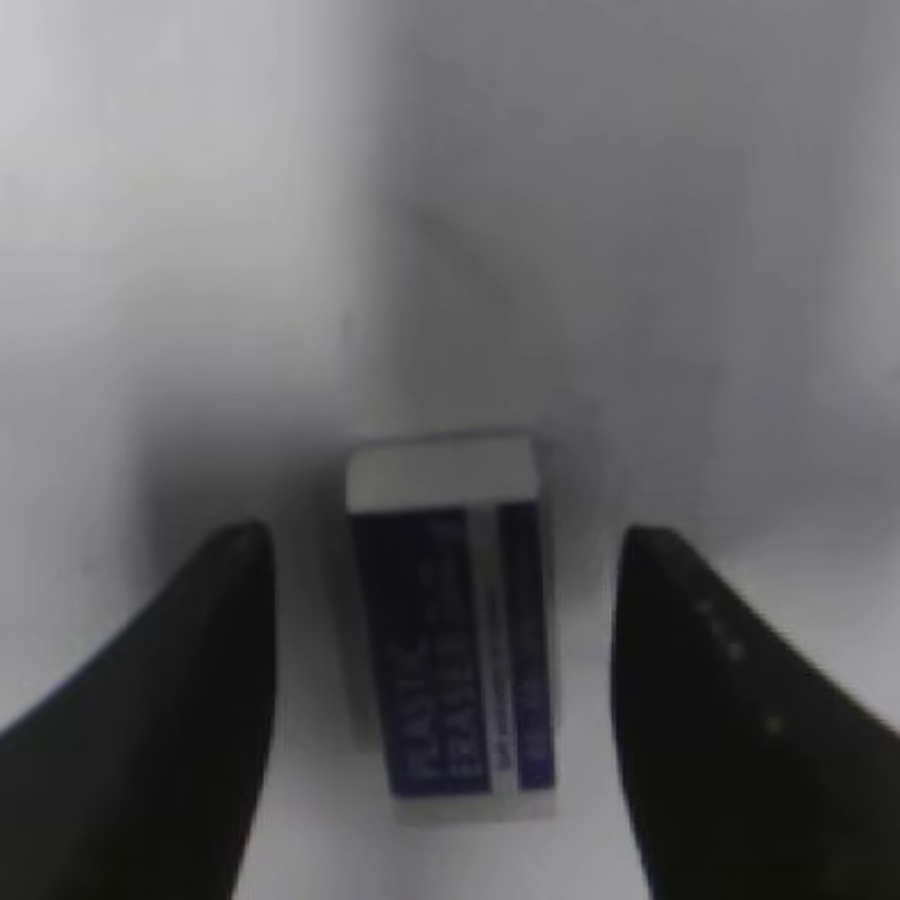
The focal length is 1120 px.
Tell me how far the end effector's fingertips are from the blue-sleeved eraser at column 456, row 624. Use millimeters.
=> Roughly 4 mm.
